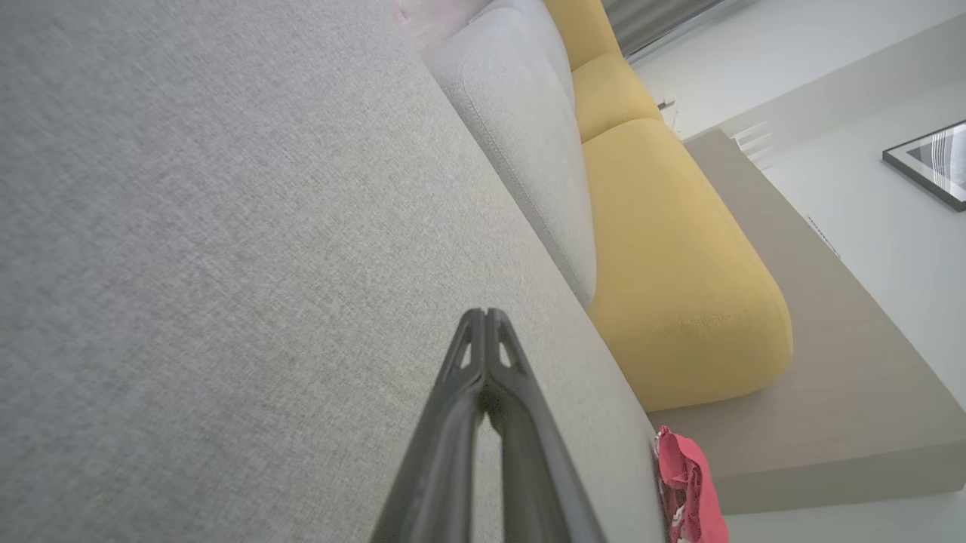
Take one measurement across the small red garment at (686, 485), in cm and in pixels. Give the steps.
Physical size ≈ 6.5 cm
Edges: (662, 490), (711, 481)
Apparent size = √((711 − 662)² + (490 − 481)²) = 50 px
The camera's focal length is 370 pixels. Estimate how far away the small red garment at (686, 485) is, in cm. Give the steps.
Depth = focal length × physical size ÷ apparent size = 370 × 6.5 ÷ 50 = 48.1 cm
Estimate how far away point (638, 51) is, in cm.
311.3
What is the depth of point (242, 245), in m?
0.14
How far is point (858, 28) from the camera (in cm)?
160.8
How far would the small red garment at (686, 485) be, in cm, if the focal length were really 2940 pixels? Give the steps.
Depth = focal length × physical size ÷ apparent size = 2940 × 6.5 ÷ 50 = 382.2 cm
